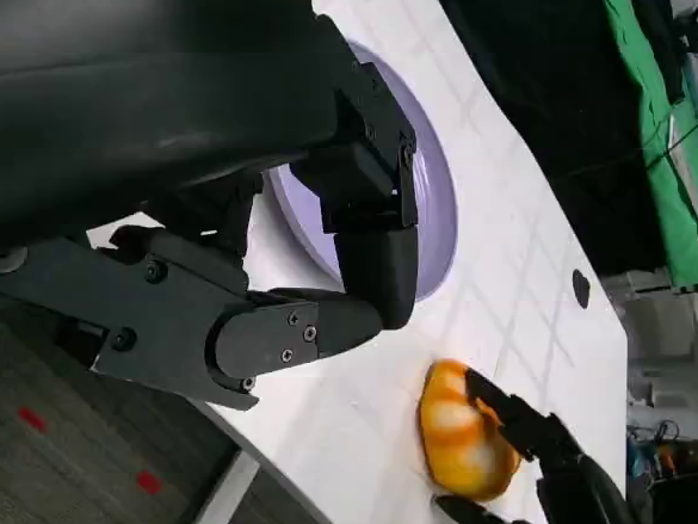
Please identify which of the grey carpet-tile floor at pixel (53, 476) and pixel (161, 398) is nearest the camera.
the grey carpet-tile floor at pixel (53, 476)

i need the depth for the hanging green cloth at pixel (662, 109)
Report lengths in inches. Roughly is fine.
about 36 in

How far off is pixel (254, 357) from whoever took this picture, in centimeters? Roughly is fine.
about 10 cm

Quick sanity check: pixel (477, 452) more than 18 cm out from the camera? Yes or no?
yes

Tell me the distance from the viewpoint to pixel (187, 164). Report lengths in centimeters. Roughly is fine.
about 6 cm

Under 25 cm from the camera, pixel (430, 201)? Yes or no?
no

